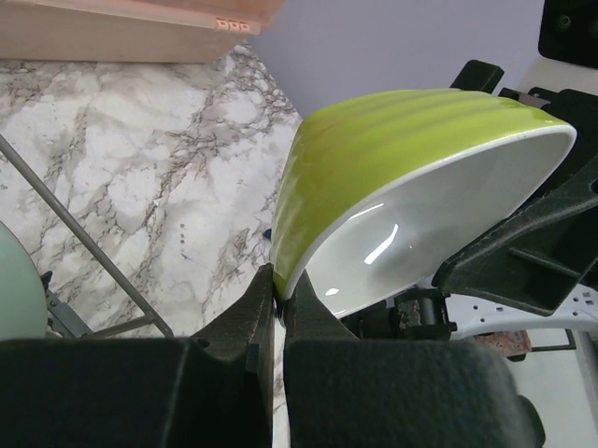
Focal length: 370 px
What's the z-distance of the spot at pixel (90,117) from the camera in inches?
Approximately 14.4 in
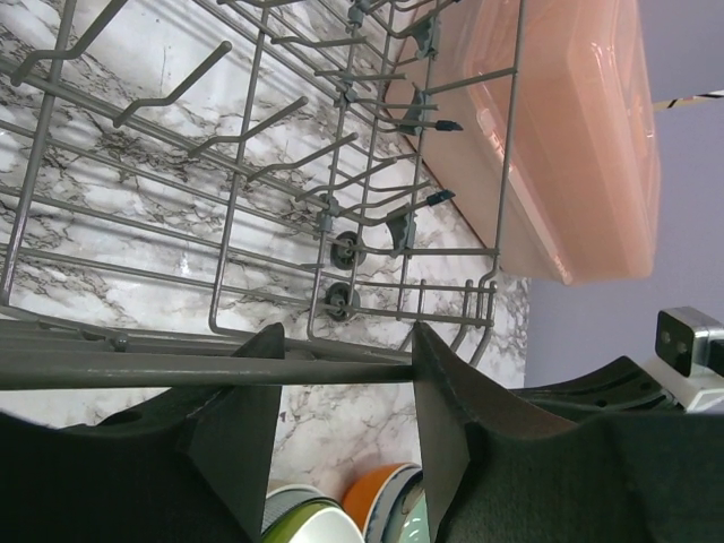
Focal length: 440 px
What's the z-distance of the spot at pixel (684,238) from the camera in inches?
Approximately 28.9 in
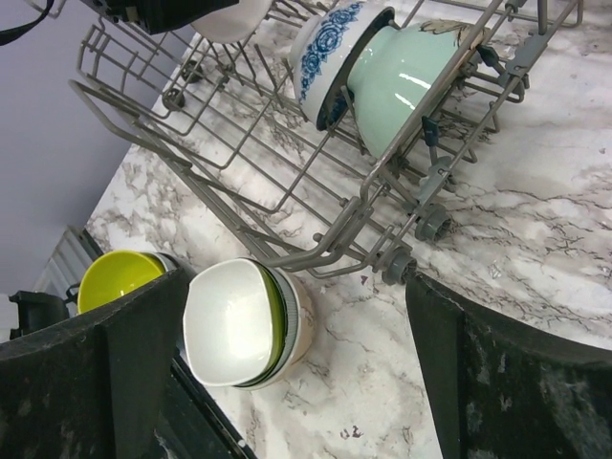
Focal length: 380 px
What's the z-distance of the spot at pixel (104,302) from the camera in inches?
Approximately 16.8 in
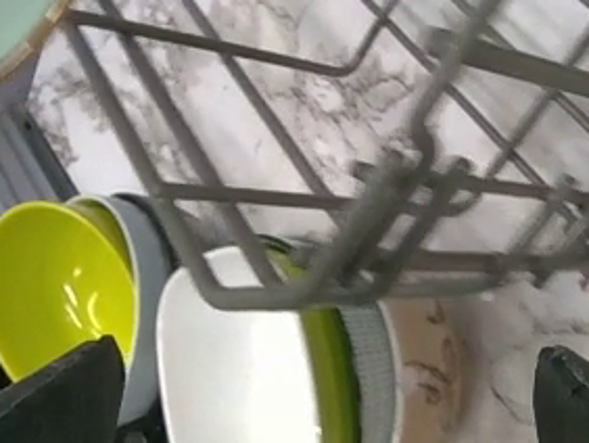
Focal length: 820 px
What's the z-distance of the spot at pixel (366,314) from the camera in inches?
Approximately 10.9 in
